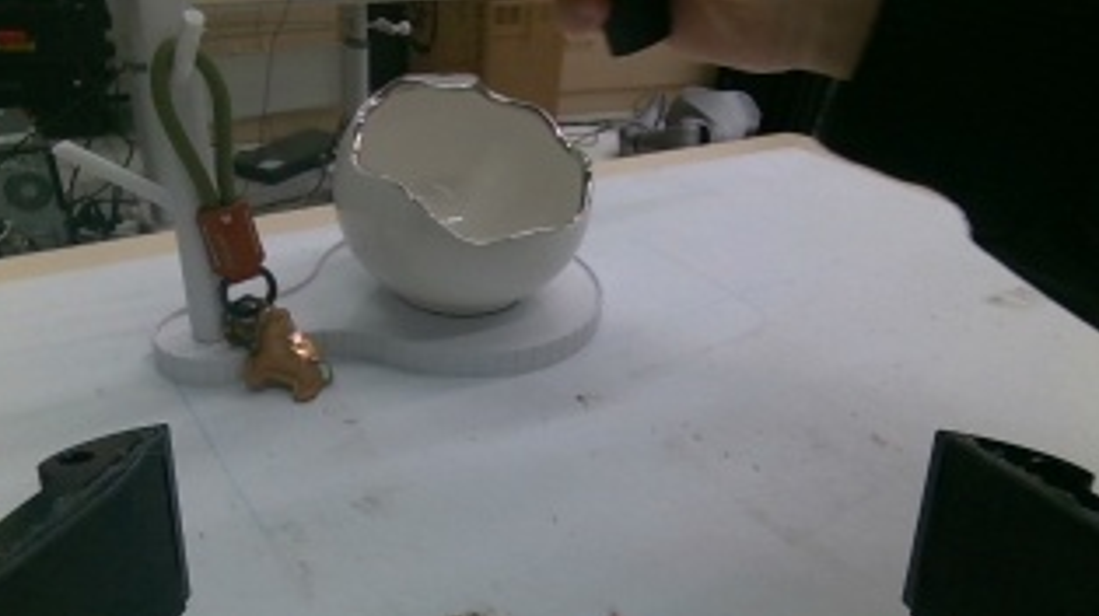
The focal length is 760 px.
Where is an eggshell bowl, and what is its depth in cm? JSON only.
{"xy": [460, 169], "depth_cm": 44.3}
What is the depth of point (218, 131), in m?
0.319
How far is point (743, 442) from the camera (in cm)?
36.5
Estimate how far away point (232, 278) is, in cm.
34.8
